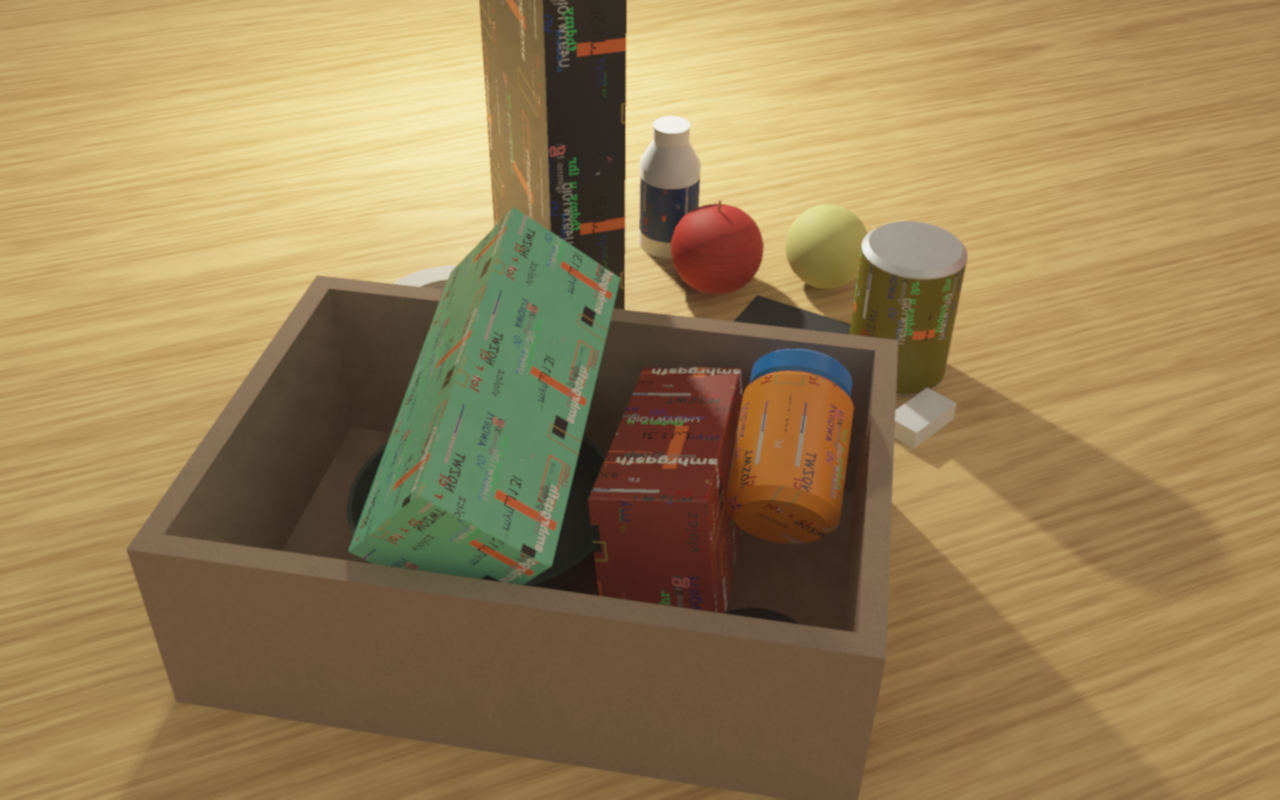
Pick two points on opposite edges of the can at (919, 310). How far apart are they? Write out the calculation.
Physical size ≈ 7.2 cm
Edges: (854, 298), (955, 318)
Apparent size = sqrt((955 - 854)^2 + (318 - 298)^2) = 103 px
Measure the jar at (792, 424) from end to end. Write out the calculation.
Physical size ≈ 11.0 cm
Edges: (778, 541), (802, 349)
Apparent size = sqrt((802 - 778)^2 + (541 - 349)^2) = 193 px
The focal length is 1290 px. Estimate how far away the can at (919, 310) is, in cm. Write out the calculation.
Depth = focal length * physical size / apparent size = 1290 * 7.2 / 103 = 90.2 cm
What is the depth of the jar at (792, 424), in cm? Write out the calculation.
Depth = focal length * physical size / apparent size = 1290 * 11.0 / 193 = 73.5 cm
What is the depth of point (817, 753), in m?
0.655
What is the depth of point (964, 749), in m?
0.709
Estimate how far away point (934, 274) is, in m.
0.888
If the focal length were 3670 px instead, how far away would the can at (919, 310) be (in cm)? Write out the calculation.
Depth = focal length * physical size / apparent size = 3670 * 7.2 / 103 = 256.5 cm
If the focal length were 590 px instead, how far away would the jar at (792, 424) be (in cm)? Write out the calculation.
Depth = focal length * physical size / apparent size = 590 * 11.0 / 193 = 33.6 cm
